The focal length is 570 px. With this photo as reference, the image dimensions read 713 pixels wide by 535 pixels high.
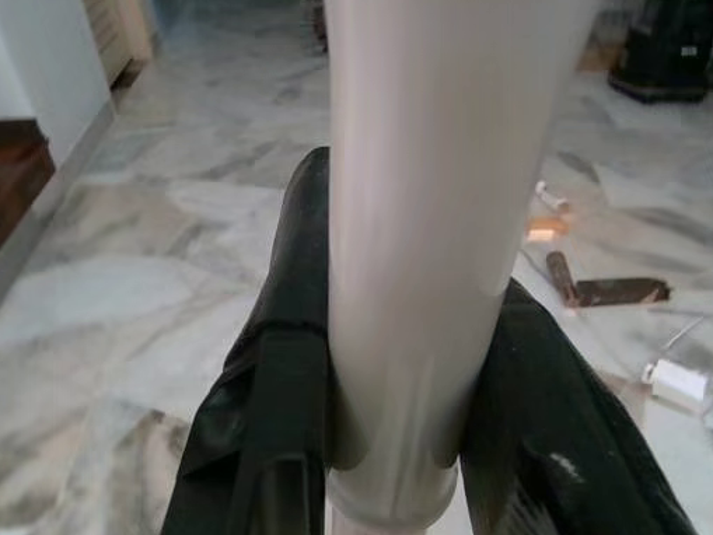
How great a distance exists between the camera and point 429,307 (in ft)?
0.198

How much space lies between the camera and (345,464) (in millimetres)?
83

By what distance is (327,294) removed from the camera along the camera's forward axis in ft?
0.246

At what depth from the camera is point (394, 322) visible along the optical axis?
62mm

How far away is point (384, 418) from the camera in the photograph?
2.85 inches

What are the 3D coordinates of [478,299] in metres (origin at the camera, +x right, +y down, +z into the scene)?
(0.013, 0.003, 0.062)

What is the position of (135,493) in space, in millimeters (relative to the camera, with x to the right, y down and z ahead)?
(-339, 345, 877)

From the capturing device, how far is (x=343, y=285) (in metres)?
0.063

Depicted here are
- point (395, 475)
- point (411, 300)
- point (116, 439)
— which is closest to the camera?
point (411, 300)

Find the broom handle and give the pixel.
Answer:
(413, 193)

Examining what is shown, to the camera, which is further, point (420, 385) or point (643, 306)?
point (643, 306)

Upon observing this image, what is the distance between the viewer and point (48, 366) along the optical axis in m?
1.075

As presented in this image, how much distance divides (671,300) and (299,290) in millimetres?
1287

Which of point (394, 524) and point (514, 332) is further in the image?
point (394, 524)

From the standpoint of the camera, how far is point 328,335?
0.071 meters

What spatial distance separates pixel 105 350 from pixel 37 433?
19.4 centimetres

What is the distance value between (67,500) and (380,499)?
95.6cm

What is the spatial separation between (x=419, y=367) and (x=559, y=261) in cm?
127.3
